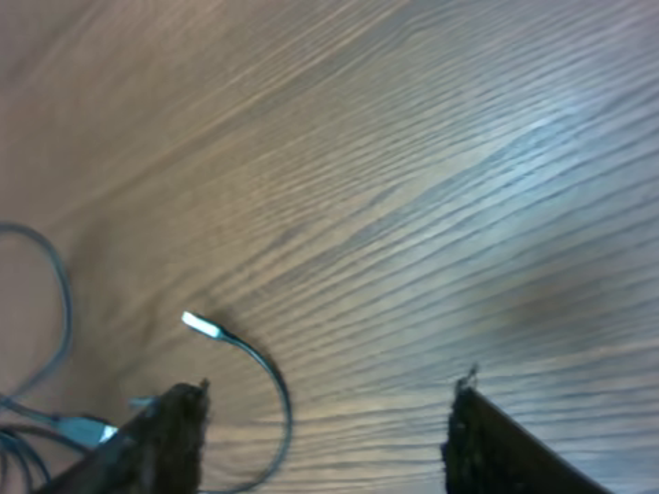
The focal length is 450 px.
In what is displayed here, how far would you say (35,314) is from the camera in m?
0.429

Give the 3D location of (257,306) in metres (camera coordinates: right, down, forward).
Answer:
(-0.051, 0.042, 0.318)

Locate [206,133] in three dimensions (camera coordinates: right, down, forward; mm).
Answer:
(-92, -85, 335)

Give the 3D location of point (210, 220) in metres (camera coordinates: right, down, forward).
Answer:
(-0.089, -0.020, 0.334)

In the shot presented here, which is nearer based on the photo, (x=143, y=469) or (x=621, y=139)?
(x=143, y=469)

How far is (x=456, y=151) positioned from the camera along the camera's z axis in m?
0.256

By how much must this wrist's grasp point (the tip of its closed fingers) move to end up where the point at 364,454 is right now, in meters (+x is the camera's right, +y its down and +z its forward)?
(0.022, 0.098, 0.189)

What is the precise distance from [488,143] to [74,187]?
0.353 metres

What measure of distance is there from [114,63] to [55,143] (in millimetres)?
100

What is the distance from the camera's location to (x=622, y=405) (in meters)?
0.223

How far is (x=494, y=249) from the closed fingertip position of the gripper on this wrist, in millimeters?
182

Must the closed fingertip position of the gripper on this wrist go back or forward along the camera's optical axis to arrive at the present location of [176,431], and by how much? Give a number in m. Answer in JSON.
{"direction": "back", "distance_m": 0.018}

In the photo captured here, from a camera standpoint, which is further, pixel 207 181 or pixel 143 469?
pixel 207 181

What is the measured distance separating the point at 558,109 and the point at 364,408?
208 mm

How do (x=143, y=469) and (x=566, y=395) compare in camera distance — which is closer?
(x=143, y=469)

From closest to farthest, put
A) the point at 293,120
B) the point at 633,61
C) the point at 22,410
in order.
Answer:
1. the point at 633,61
2. the point at 293,120
3. the point at 22,410

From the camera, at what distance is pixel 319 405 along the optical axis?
298 mm

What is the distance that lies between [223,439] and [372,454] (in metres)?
0.119

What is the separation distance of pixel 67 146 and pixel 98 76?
0.070 meters

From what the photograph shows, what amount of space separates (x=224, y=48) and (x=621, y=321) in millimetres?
309

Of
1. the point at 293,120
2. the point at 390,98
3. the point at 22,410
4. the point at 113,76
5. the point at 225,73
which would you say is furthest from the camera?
the point at 22,410

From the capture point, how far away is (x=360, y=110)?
28.1 cm

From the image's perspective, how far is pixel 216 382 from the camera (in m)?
0.335

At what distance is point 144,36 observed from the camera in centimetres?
36.1

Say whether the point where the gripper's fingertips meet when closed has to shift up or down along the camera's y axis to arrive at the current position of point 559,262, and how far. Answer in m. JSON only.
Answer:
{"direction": "up", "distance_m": 0.026}

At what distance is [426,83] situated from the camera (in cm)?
26.3

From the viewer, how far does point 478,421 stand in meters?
0.079
